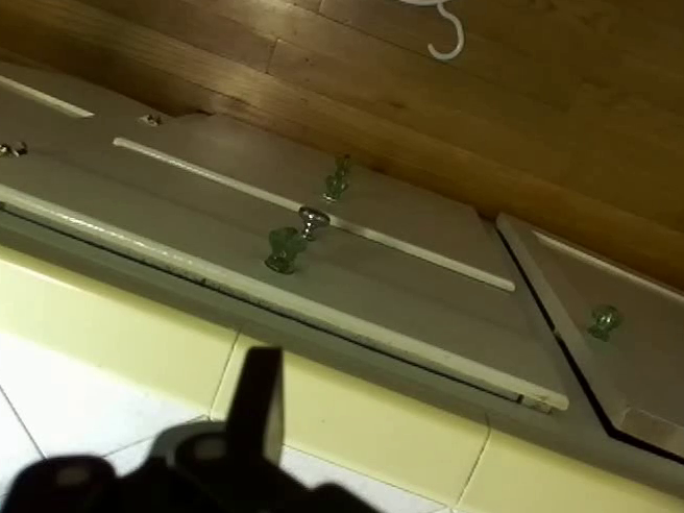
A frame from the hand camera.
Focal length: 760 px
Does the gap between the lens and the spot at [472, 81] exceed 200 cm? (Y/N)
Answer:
N
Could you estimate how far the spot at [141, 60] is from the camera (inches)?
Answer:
~52.1 in
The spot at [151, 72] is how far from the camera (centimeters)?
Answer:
~132.7 cm
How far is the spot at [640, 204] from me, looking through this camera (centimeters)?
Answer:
~131.4 cm
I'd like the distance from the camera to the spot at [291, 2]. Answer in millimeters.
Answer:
~1278 mm
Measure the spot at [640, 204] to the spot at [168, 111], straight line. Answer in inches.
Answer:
~32.6 in
